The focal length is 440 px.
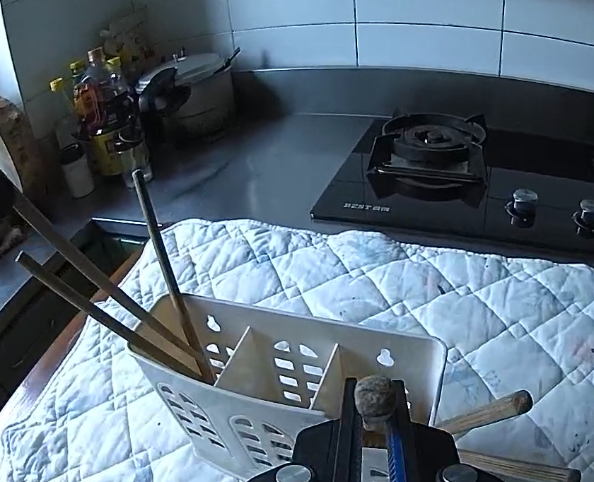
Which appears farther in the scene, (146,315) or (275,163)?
(275,163)

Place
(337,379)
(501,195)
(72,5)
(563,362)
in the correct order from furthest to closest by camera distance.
(72,5), (501,195), (563,362), (337,379)

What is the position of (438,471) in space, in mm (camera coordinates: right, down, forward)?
(27, 45, 74)

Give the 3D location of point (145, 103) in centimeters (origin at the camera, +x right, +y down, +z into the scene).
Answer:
(-30.5, -27.3, 79.8)

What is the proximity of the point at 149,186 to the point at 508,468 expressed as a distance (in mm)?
791

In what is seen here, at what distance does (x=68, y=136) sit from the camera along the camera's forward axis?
87.4 cm

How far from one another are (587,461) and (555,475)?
0.110ft

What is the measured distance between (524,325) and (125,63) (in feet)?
3.502

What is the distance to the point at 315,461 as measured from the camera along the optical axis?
8.2 centimetres

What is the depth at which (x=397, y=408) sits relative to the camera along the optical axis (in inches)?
4.08

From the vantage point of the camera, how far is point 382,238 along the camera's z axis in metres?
0.541

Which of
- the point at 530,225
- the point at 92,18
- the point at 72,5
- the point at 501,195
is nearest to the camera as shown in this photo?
the point at 530,225

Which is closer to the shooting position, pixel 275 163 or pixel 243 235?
pixel 243 235

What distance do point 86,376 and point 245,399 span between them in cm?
30.7

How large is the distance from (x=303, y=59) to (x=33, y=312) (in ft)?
2.656

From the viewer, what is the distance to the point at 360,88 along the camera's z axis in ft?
3.172

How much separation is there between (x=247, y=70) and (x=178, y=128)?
234 mm

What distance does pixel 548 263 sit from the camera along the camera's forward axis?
0.467 m

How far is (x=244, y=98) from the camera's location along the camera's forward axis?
1086 mm

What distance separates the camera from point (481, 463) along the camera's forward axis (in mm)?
289

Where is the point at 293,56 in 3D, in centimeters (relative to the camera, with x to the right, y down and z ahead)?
(-2.2, -45.7, 101.1)

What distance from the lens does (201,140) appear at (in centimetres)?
100.1

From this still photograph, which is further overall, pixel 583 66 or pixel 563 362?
pixel 583 66
